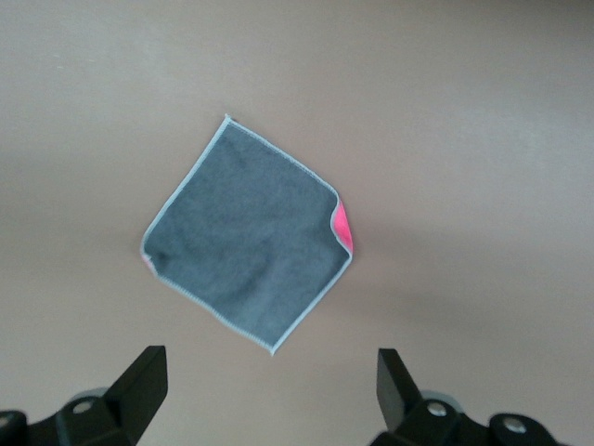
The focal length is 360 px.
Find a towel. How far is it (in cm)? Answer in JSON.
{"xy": [251, 239], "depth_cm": 47.2}
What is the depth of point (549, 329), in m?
0.513
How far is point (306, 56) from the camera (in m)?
0.423
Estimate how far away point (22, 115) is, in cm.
43.1
